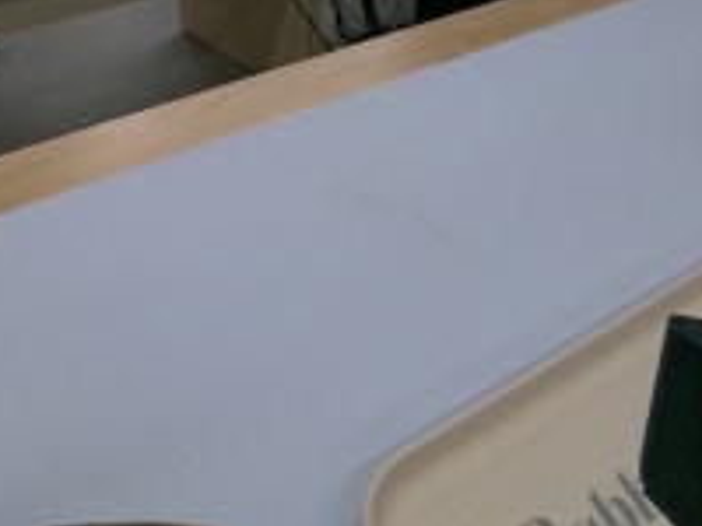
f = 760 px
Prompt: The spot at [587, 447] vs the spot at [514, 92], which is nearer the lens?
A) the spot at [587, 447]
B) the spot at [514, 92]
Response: A

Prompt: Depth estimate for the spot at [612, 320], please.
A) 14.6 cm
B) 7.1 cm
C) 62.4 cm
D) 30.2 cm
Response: D

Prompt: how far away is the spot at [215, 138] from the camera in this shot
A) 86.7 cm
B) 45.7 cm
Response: B

